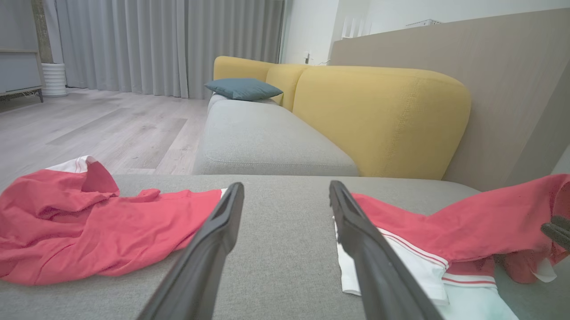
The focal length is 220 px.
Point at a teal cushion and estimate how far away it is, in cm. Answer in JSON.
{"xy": [242, 89], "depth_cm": 163.8}
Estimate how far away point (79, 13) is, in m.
2.636
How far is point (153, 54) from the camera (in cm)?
303.8
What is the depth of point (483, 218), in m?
0.293
